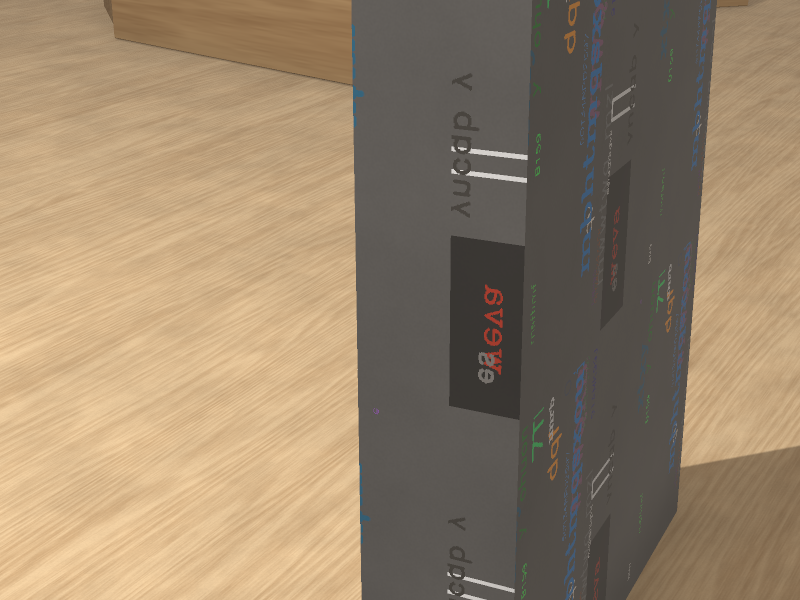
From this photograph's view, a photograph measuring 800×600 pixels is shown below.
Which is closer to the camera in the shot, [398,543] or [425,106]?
[425,106]

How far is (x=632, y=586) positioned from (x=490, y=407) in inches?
7.78

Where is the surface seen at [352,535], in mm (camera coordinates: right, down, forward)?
(-21, 104, 602)

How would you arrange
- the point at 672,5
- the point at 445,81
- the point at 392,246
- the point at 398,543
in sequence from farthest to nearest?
1. the point at 672,5
2. the point at 398,543
3. the point at 392,246
4. the point at 445,81

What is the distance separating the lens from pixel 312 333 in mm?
820

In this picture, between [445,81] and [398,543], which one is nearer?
[445,81]

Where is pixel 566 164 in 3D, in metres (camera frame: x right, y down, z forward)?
(0.049, -0.040, 0.396)

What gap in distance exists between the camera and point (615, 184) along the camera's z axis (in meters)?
0.446

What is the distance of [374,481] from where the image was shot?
1.390ft

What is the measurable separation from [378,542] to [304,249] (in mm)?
551

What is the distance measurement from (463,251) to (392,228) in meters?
0.023

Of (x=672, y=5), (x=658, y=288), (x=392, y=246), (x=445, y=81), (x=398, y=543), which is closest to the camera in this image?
(x=445, y=81)

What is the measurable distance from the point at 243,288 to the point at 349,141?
1.277ft

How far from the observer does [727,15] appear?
190.1 cm

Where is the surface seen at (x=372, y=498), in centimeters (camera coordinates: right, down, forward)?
(-0.9, 6.2, 42.6)

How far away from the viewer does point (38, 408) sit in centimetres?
72.4

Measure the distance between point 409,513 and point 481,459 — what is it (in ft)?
0.111

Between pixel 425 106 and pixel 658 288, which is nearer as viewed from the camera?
pixel 425 106

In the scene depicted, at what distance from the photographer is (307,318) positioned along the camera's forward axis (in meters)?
0.843

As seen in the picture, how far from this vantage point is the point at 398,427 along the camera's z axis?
0.413m

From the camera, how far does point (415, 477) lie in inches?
16.39

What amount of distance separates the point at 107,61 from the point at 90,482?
1052 millimetres

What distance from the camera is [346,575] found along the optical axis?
0.571m
